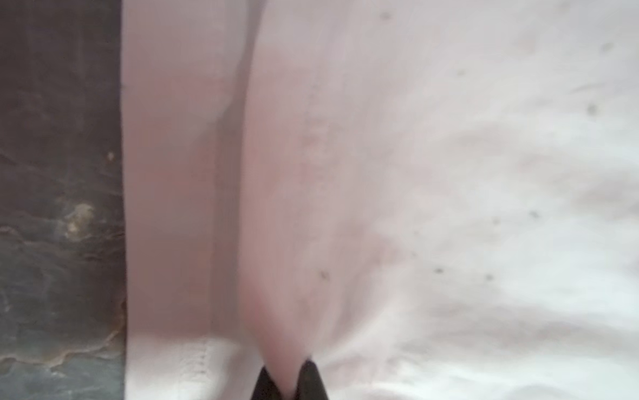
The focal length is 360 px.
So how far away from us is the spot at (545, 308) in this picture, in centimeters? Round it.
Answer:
~10 centimeters
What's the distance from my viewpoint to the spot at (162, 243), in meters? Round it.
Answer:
~0.10 meters
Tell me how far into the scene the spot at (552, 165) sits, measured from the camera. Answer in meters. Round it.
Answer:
~0.09 meters
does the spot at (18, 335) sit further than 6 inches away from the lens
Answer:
no
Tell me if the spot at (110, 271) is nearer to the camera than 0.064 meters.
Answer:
no
